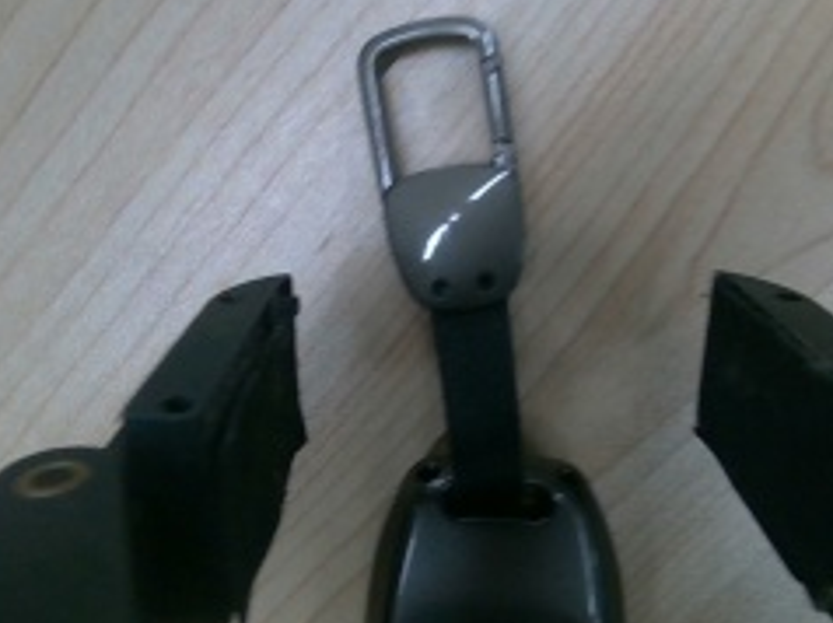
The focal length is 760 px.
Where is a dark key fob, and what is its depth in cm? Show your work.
Pixel: (498, 607)
Endpoints: (372, 581), (617, 581)
Size in pixels = 617 - 372 = 245 px
Real size ≈ 3.7 cm
Distance = focal length · real size / size in pixels = 760 · 3.7 / 245 = 11.5 cm
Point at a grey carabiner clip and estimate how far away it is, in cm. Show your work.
Pixel: (453, 208)
Endpoints: (421, 21), (469, 307)
Size in pixels = √((469 - 421)² + (307 - 21)²) = 290 px
Real size ≈ 4.3 cm
Distance = focal length · real size / size in pixels = 760 · 4.3 / 290 = 11.3 cm
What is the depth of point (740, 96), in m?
0.114
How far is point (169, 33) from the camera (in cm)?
11.8
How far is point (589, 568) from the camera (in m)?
0.113
